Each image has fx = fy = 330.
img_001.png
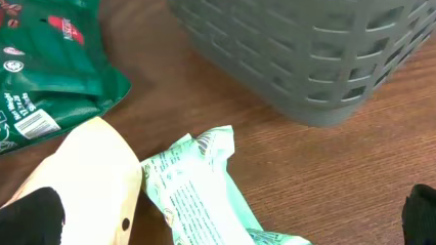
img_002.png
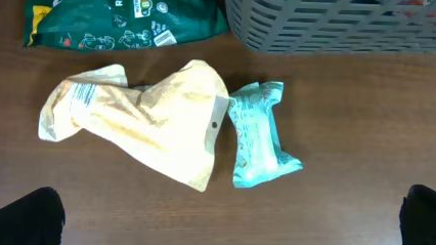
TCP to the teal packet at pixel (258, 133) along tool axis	245 mm.
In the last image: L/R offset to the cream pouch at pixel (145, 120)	112 mm to the left.
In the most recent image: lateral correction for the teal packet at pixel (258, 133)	Right.
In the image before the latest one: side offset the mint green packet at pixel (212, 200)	18 mm to the left.
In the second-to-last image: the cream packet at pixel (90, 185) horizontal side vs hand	Left.
